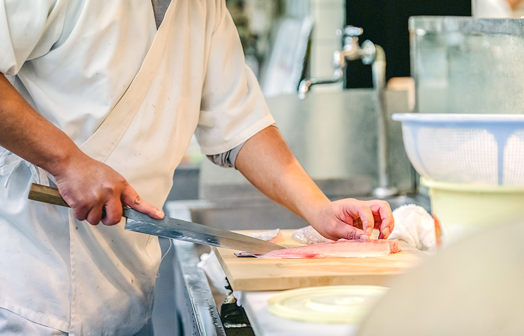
Q1. depth of the long kitchen knife located at (170, 227)
In m, please. Number only.
A1. 1.25

Q2. Assess if the white towel located at (414, 227) is at a larger distance from the camera than the wooden cutting board located at (312, 268). (yes/no)
A2. yes

Q3. If you stretched a string from the long kitchen knife located at (170, 227) straight to the wooden cutting board located at (312, 268), how long would it be, in m? Number only.
A3. 0.23

Q4. For this image, is the raw fish fillet located at (339, 249) less than 2.6m away from the camera? (yes/no)
A4. yes

Q5. is the surface at (126, 7) more distant from the lens than the chrome faucet located at (378, 85)
(yes/no)
A5. no

Q6. How far away does the surface at (443, 259) sit from the point where this was shot, in m? Number only.
A6. 0.81

